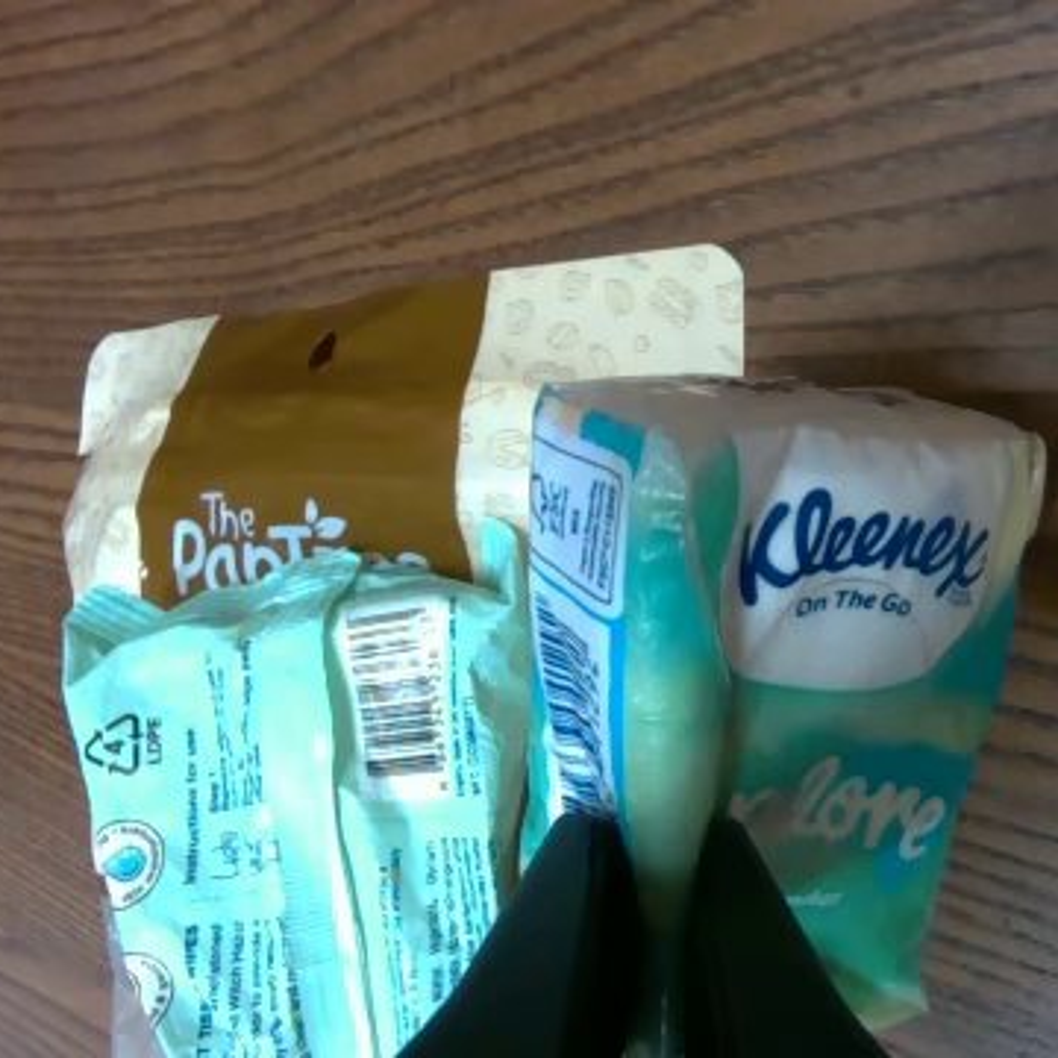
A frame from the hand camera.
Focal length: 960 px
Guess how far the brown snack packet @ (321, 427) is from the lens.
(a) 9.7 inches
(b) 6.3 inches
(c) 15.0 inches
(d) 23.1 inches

b

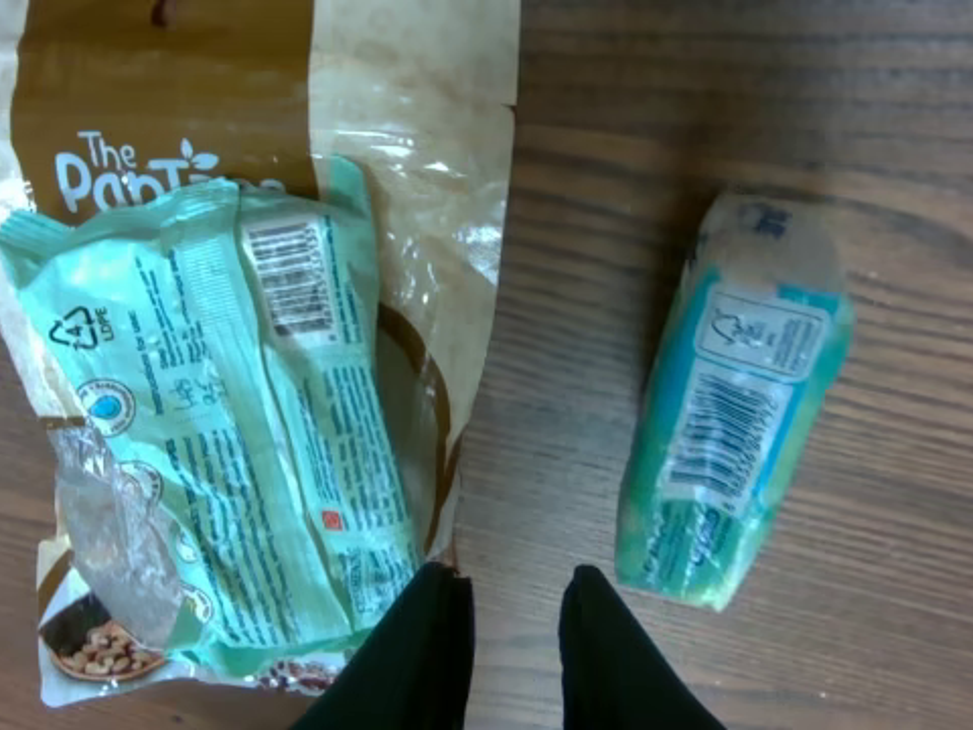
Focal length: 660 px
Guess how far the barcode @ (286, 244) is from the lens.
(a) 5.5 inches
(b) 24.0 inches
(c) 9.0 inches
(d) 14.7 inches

a

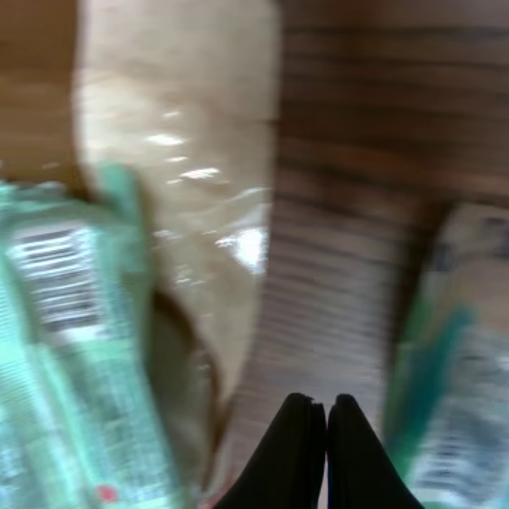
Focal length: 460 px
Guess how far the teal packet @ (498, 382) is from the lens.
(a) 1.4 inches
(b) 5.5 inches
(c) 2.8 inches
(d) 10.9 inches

c

